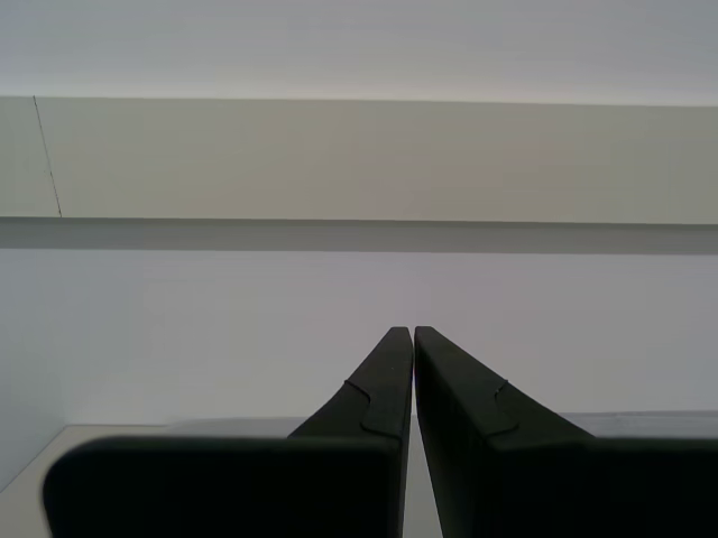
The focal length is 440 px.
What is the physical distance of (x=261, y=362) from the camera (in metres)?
0.58

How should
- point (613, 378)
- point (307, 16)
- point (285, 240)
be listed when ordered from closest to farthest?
point (307, 16) < point (285, 240) < point (613, 378)

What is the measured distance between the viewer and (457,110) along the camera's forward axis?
0.43 meters

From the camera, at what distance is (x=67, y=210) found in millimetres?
458

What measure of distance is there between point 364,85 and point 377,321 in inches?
10.89

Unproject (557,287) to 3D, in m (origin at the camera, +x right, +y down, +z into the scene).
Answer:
(0.237, 0.018, 0.552)

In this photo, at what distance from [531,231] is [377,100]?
24.1cm

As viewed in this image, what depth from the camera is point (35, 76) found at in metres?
0.44

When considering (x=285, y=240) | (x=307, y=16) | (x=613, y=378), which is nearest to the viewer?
(x=307, y=16)

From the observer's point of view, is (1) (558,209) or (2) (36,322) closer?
(1) (558,209)

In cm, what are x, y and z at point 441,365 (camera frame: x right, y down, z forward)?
(1.3, 1.7, 8.1)

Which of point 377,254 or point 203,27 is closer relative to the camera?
point 203,27

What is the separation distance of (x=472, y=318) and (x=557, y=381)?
156mm

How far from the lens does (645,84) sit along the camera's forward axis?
1.484 feet

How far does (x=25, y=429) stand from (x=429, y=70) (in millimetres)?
693

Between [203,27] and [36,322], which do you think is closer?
[203,27]

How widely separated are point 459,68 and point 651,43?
19.5 centimetres

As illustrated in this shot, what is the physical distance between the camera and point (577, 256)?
21.18 inches

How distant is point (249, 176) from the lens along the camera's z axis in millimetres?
451

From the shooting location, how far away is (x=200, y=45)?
0.43 meters

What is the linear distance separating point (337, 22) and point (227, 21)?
10.7 cm

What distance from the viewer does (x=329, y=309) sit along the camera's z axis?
554 millimetres

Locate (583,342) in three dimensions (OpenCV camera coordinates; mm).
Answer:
(284, 92, 577)
